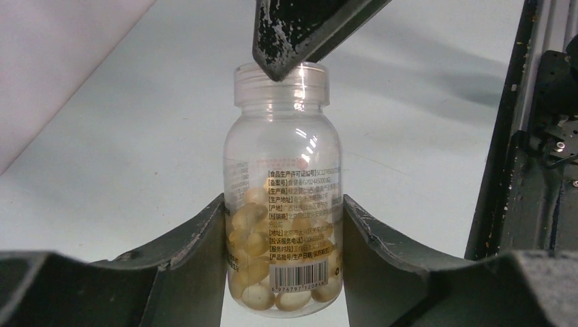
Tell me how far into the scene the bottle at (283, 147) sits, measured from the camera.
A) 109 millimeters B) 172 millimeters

A)

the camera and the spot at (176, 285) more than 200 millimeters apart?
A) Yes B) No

B)

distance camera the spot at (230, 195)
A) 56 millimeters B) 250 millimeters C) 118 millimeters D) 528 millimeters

C)

